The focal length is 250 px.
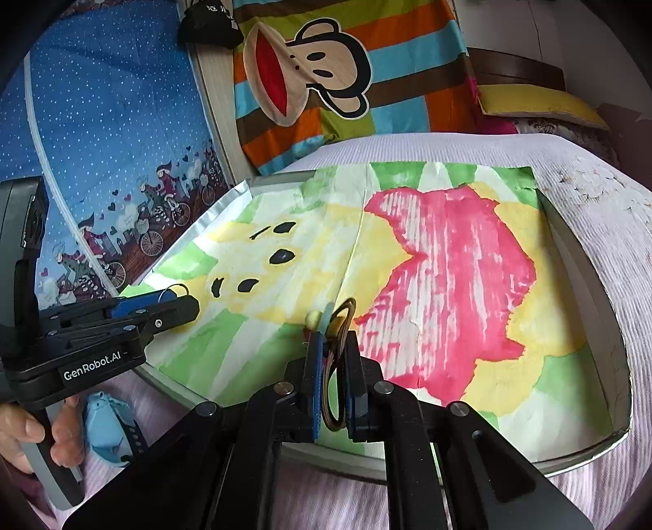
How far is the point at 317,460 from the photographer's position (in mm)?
79

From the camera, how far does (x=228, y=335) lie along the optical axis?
0.163 m

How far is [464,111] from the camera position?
0.837 meters

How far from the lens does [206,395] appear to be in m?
0.131

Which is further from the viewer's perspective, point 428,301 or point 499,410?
point 428,301

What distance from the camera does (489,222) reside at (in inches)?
7.30

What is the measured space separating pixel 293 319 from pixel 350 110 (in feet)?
4.075

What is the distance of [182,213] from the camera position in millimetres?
849

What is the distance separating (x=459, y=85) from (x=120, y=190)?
1.450 metres

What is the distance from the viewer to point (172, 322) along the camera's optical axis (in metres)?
0.137

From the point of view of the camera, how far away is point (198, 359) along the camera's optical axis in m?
0.152

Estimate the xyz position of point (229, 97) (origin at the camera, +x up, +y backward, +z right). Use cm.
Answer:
(94.0, -100.9, -51.9)

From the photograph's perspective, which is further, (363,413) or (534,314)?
(534,314)

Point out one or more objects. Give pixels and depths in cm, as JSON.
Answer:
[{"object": "striped cartoon-monkey blanket", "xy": [326, 82], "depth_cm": 99.3}, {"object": "bead", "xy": [313, 318], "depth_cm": 15.9}]

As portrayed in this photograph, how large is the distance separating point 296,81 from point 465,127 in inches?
33.00

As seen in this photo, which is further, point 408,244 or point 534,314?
point 408,244

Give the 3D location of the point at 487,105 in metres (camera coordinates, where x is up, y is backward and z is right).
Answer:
(0.690, -0.689, 0.651)

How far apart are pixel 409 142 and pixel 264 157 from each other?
1059mm
